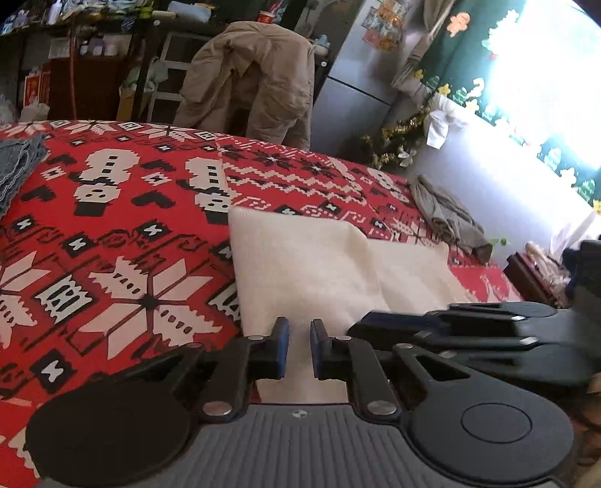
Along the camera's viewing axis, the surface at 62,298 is 13.4 centimeters out.
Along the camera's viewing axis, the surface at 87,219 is 18.8 centimeters out.
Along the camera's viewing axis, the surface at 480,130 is 103.6 centimeters out.
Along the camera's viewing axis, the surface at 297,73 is 82.5 centimeters out.
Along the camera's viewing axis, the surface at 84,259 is 16.2 centimeters out.
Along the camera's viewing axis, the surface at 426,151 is 136.3 centimeters out.
